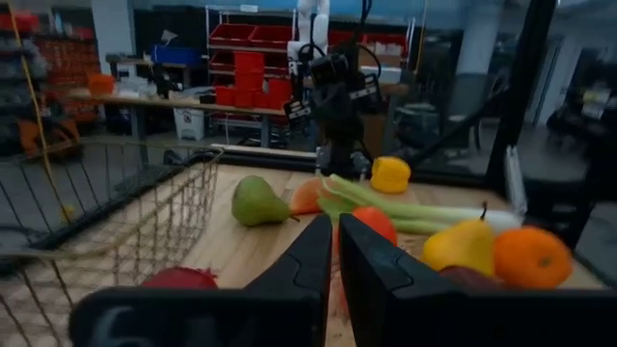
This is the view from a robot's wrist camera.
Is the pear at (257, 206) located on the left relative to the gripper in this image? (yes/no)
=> yes
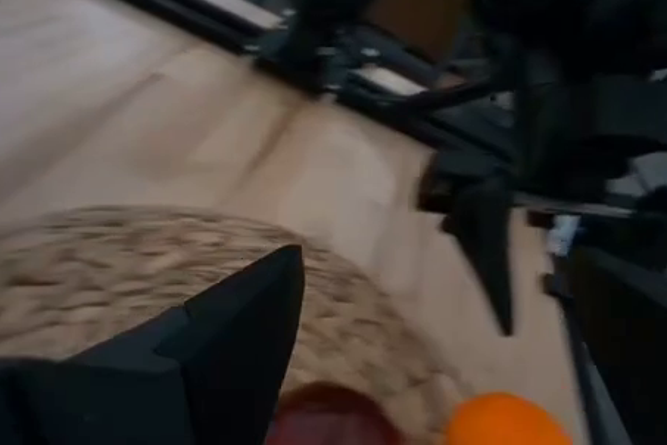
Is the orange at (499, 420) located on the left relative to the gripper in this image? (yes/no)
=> no
